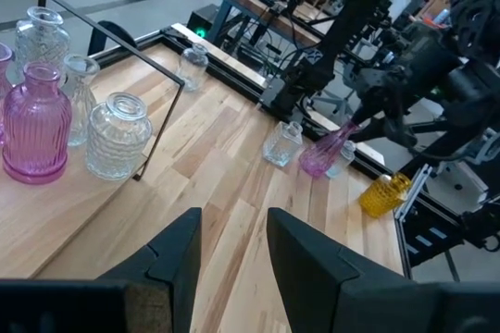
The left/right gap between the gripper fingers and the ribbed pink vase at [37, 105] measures 6.8 inches to the left.
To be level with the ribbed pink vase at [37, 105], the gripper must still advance 7.3 inches.
